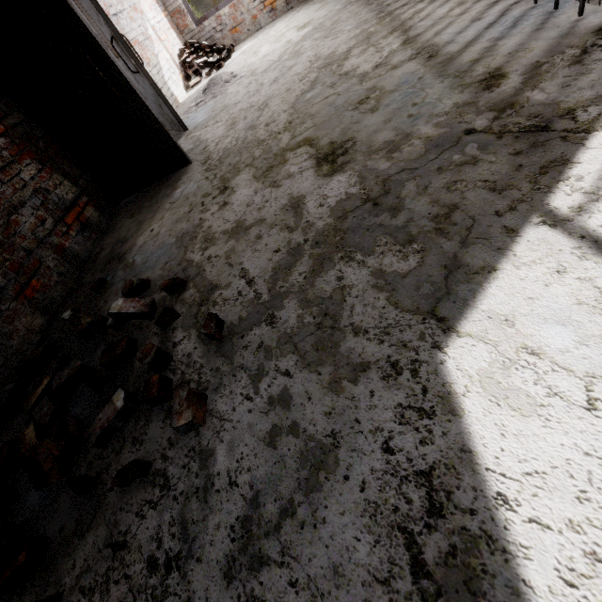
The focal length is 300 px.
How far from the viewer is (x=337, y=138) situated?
242 cm

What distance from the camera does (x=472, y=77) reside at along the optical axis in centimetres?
207

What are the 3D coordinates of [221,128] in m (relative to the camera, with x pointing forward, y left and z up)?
(3.98, 1.05, 2.28)

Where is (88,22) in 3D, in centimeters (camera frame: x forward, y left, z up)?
(411, 290, 381)

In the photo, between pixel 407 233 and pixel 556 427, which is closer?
pixel 556 427

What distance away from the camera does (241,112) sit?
4.02 m

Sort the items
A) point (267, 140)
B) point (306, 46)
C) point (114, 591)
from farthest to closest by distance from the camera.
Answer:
point (306, 46) → point (267, 140) → point (114, 591)

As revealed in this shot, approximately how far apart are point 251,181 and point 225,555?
2525mm

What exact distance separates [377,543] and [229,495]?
1.84 ft

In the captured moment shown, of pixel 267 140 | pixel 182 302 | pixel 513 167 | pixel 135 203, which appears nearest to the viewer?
pixel 513 167

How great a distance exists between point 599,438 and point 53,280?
12.8 feet

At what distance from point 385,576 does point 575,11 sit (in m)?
3.32

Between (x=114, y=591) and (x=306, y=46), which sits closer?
(x=114, y=591)

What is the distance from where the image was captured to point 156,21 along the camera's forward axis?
646 centimetres

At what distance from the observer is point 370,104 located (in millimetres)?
2508

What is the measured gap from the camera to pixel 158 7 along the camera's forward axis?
6727 millimetres

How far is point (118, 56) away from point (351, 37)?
331cm

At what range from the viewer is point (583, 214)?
3.85 feet

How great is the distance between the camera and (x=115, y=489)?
139 centimetres

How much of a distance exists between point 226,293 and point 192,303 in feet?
0.89

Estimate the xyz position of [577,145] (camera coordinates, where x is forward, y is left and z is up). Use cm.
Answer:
(138, -126, 71)

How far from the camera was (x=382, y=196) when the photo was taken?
1765 millimetres

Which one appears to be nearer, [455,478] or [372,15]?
[455,478]
